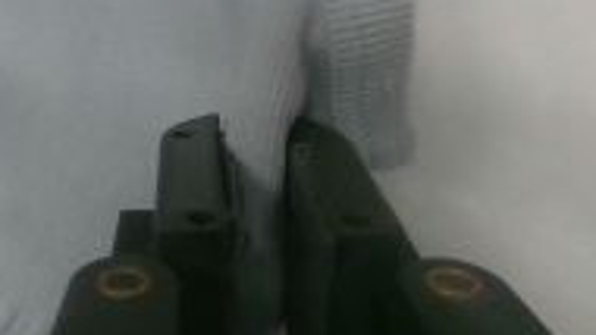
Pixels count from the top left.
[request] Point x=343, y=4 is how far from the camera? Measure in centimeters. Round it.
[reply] 10 centimeters
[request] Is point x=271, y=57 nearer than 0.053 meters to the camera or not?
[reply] No
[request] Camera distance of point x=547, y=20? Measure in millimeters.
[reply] 158 millimeters
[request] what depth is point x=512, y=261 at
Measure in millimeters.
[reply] 138 millimeters
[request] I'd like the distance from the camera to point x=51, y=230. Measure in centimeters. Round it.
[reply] 12 centimeters
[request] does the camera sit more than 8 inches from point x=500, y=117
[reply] No
